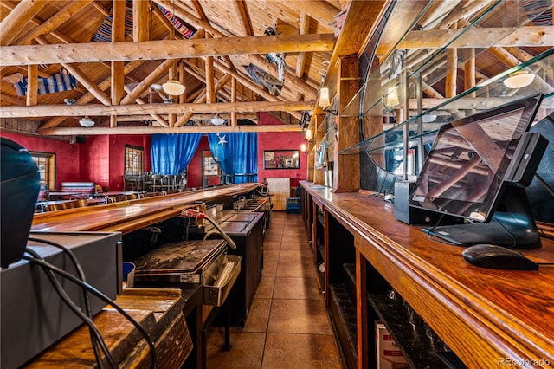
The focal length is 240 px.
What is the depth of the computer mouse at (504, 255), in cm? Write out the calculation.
Edge pixels: (462, 256), (538, 264)
True size ≈ 15.1 cm
Size in the image = √((538 - 462)² + (264 - 256)²) = 76 px
Depth = focal length × true size / size in the image = 240 × 15.1 / 76 = 47.7 cm
